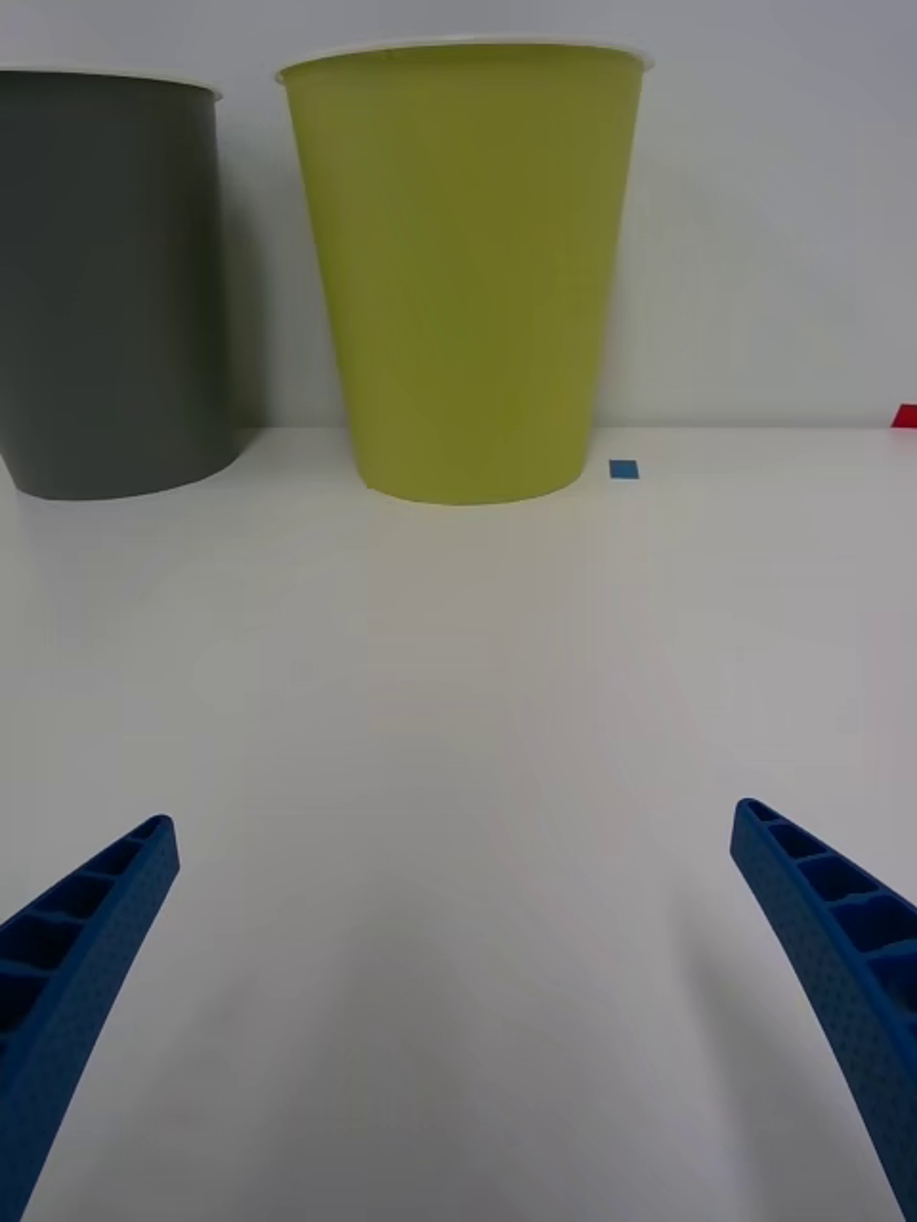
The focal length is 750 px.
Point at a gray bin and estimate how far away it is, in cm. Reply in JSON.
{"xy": [113, 312], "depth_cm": 44.2}
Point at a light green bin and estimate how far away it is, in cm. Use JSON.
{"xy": [467, 243], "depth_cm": 38.2}
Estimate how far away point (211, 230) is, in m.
0.479
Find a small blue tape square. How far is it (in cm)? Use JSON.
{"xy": [619, 468], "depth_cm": 51.8}
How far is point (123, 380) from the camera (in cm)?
46.3
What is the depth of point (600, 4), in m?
0.469
